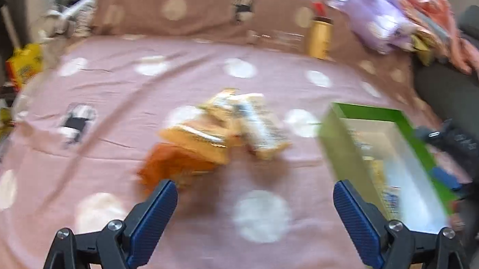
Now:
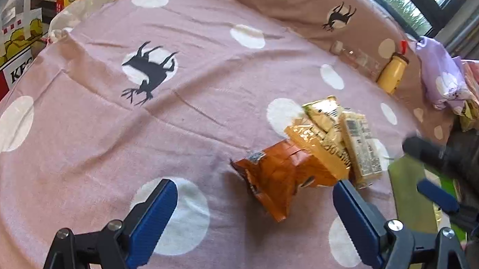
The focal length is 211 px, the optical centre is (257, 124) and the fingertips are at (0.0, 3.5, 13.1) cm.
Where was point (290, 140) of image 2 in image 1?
[161, 141]
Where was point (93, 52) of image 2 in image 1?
[40, 125]
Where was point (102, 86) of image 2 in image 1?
[50, 147]
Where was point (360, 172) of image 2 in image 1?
[255, 149]
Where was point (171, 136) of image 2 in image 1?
[95, 166]
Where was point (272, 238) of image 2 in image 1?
[176, 224]
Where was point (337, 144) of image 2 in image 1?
[223, 130]
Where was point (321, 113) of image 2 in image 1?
[214, 107]
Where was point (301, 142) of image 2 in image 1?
[169, 140]
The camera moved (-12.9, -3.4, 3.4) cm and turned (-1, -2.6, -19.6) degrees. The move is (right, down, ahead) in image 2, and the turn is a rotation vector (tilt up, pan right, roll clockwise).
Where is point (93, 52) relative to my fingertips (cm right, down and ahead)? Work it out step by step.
Same point in image 1: (40, 125)
Lens distortion: too large to triangulate
Estimated depth ~ 18.5 cm
Right of the camera ~ -19.7 cm
Down from the camera ~ -8.8 cm
From the fingertips = (right, down, depth) - fingertips = (-19.7, -8.8, 18.5) - (0.0, 3.5, 13.1) = (-19.7, -12.3, 5.4) cm
Between the fingers? no
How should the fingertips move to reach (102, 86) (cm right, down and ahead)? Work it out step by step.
Same point in image 1: (50, 147)
Lens distortion: too large to triangulate
Estimated depth ~ 17.6 cm
Right of the camera ~ -16.4 cm
Down from the camera ~ -4.1 cm
From the fingertips = (right, down, depth) - fingertips = (-16.4, -4.1, 17.6) - (0.0, 3.5, 13.1) = (-16.4, -7.6, 4.5) cm
Between the fingers? no
